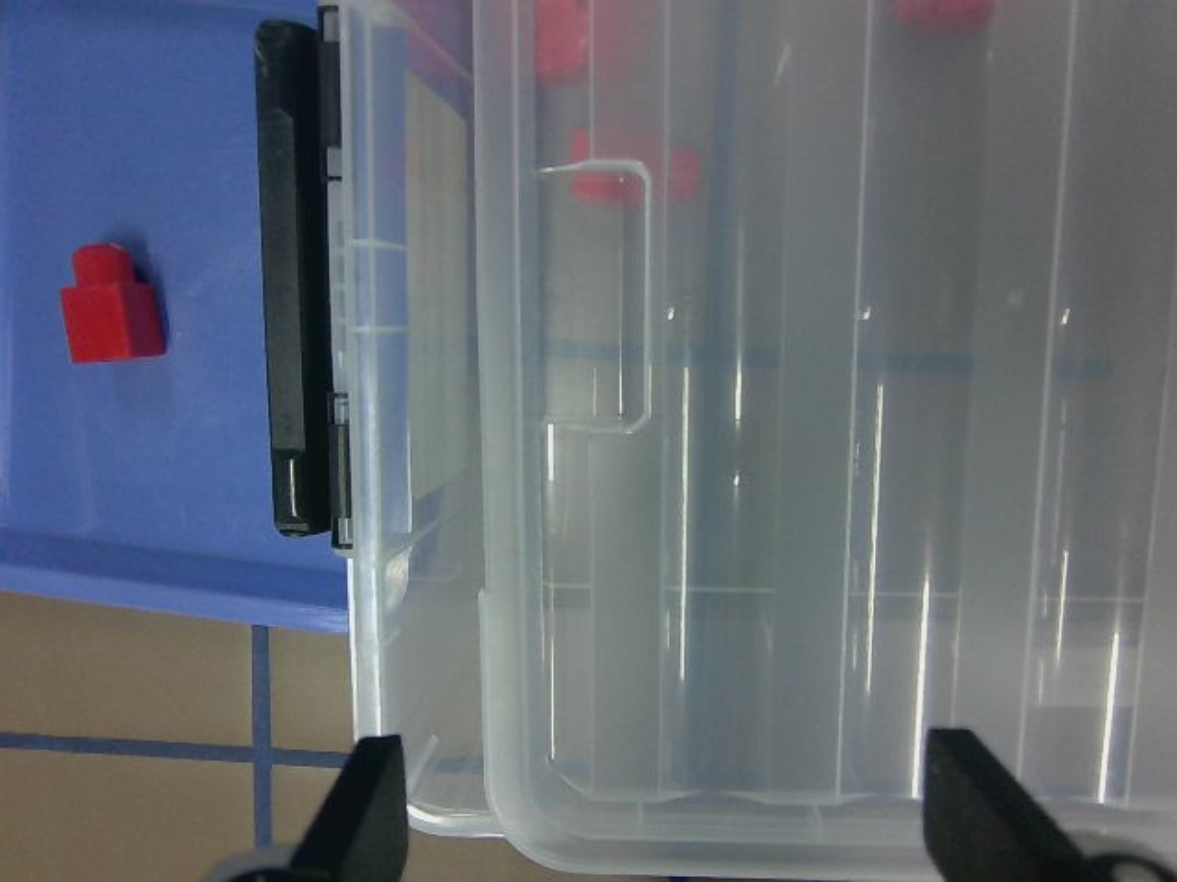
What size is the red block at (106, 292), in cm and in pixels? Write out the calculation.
True span ≈ 5.9 cm
Opposite edges: (99, 245), (118, 359)
Span in the image = √((118 − 99)² + (359 − 245)²) = 116 px
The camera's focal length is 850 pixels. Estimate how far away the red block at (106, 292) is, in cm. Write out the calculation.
Depth = focal length × true span ÷ span in the image = 850 × 5.9 ÷ 116 = 43.2 cm
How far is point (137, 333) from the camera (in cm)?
42.2
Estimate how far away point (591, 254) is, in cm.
42.8
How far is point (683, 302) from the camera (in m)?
0.431
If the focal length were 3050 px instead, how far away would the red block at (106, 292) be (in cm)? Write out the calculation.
Depth = focal length × true span ÷ span in the image = 3050 × 5.9 ÷ 116 = 155.1 cm
